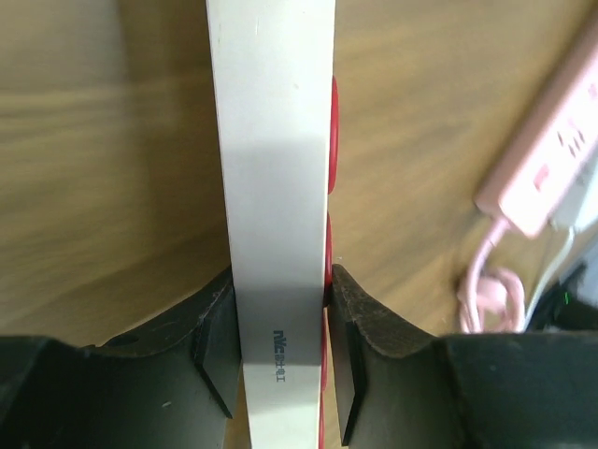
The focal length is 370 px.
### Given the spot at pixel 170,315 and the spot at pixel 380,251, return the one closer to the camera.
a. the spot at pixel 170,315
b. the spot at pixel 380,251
a

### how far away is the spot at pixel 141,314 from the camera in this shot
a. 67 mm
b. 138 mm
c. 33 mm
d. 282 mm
b

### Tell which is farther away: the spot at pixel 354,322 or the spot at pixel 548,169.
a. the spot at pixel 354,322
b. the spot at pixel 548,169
b

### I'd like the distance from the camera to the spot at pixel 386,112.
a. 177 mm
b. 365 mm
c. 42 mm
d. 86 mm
a

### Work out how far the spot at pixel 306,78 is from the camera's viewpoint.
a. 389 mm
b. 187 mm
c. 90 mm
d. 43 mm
c

